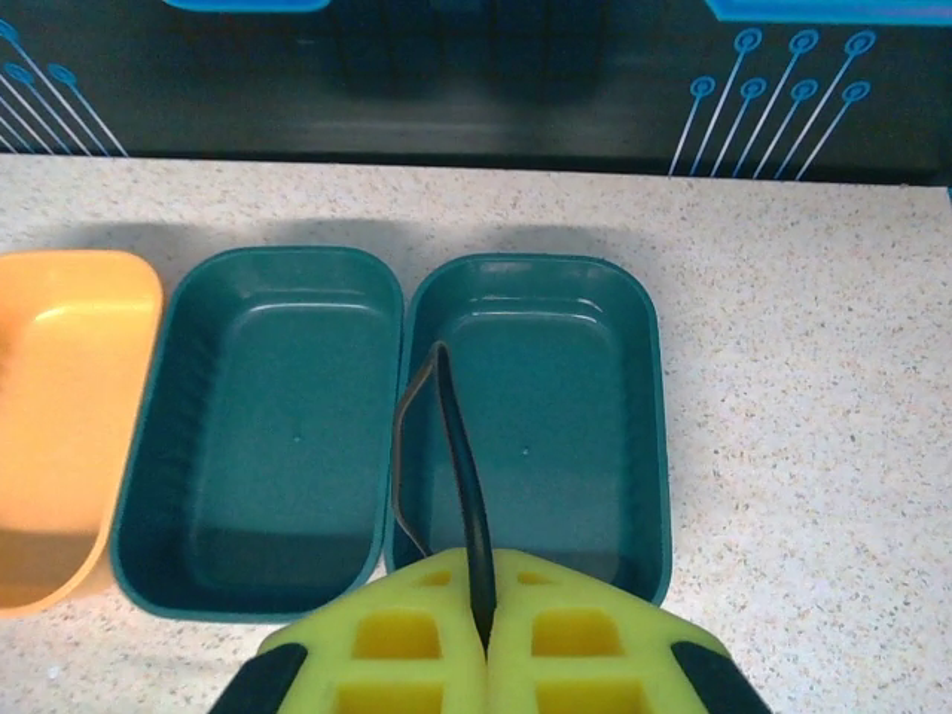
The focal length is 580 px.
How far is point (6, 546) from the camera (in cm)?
40.3
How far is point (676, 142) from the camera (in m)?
0.48
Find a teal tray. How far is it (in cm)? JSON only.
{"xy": [253, 512], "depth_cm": 40.6}
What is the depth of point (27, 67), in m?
0.46
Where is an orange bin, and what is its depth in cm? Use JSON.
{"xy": [81, 311], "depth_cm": 46.5}
